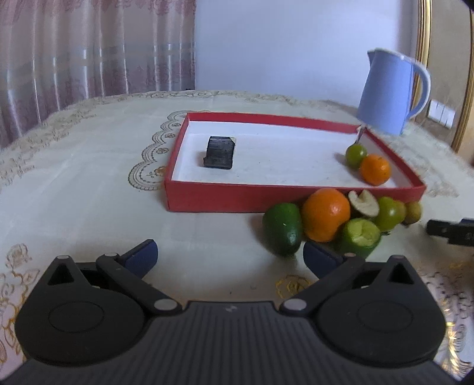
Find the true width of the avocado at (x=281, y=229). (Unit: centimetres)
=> It measures about 2.9 cm.
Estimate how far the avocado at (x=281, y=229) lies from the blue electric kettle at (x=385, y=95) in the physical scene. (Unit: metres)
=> Best guess: 0.538 m.
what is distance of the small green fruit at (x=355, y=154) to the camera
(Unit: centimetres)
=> I'd say 27.1 cm.
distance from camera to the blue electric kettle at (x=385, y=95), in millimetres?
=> About 438 mm from the camera.
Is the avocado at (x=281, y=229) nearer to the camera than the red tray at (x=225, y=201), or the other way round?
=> That would be the avocado.
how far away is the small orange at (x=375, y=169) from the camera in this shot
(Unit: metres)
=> 0.239 m or so.
